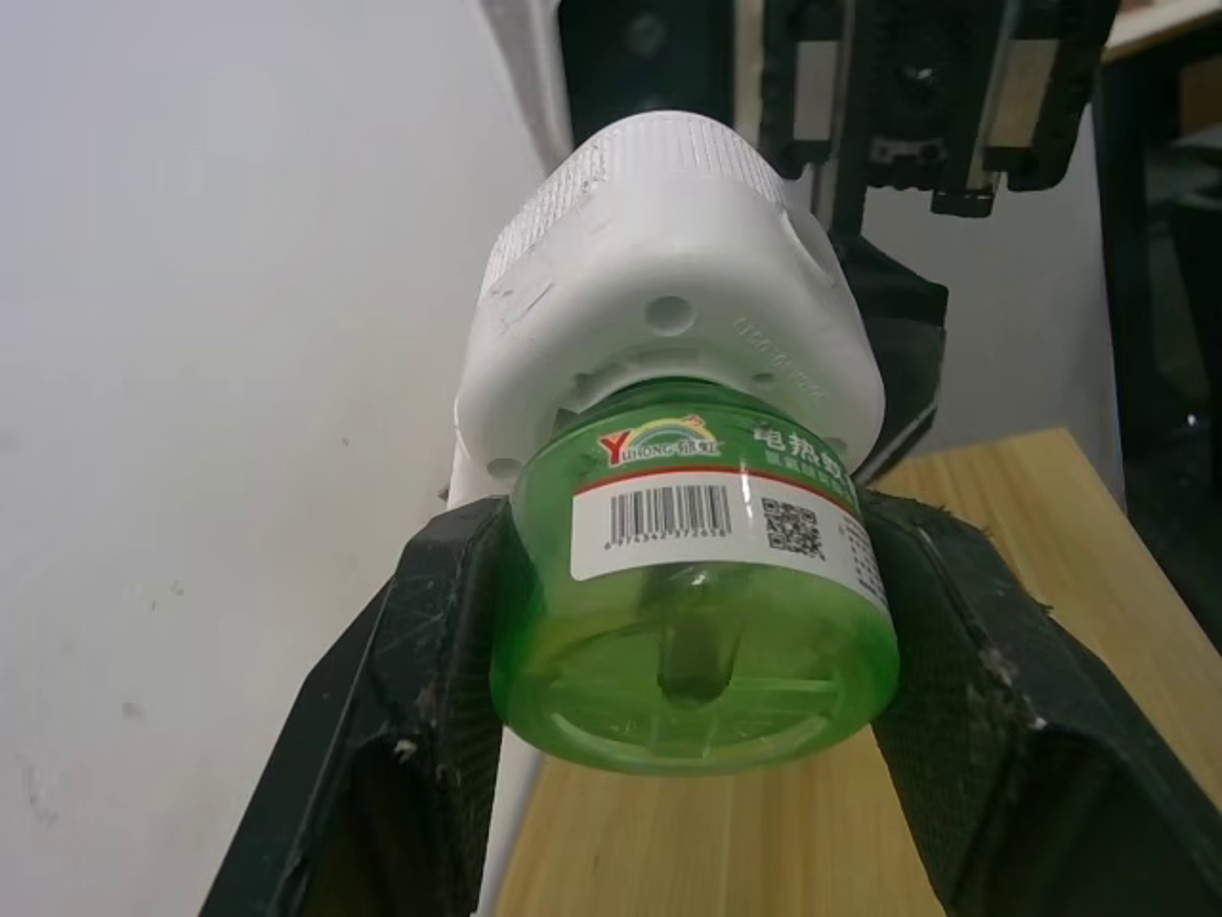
Query: Quick one: is the green bottle under 9 cm wide?
Result: yes
Query: Estimate the camera's range to the green bottle.
Result: 6.9 cm
